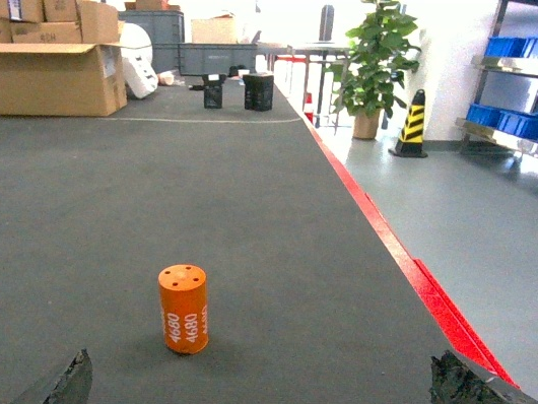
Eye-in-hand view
Question: To shift the view from the red strip toward the orange cap near (183, 281), should the camera pan right or left? Answer in JSON.
Answer: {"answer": "left"}

Question: Which side of the red strip is the inner side, facing the orange cap near (183, 281), in the image, right or left? Answer in JSON.
Answer: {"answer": "left"}

